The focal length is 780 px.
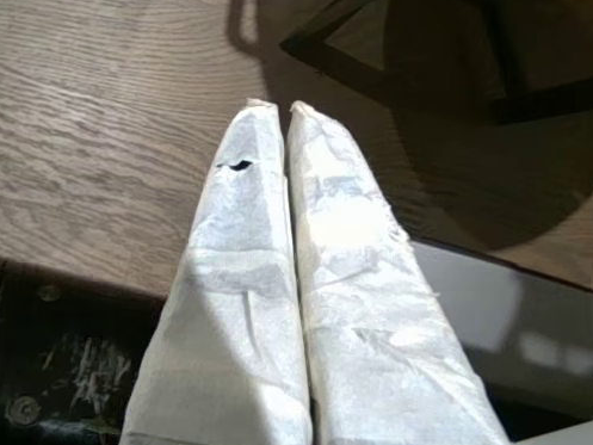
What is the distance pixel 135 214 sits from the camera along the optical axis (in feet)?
2.632

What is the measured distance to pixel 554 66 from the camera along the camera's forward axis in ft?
3.260

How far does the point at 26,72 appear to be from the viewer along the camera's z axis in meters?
0.756

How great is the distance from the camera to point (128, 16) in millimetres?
791

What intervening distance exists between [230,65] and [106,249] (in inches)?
9.48

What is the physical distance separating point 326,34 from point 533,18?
0.304 m

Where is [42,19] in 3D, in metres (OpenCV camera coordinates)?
(-0.262, -0.209, 0.759)

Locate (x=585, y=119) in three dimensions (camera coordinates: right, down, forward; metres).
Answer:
(0.356, -0.130, 1.003)

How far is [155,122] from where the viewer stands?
805 millimetres

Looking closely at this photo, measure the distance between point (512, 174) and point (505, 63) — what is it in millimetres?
143

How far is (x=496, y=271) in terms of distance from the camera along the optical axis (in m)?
0.644

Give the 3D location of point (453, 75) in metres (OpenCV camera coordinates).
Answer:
(0.183, -0.176, 0.934)

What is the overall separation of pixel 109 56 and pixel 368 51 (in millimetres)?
299

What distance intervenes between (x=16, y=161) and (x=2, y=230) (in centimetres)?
7.1

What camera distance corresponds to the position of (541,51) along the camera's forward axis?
985mm

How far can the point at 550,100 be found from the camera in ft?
2.804

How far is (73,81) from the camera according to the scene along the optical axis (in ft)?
2.536
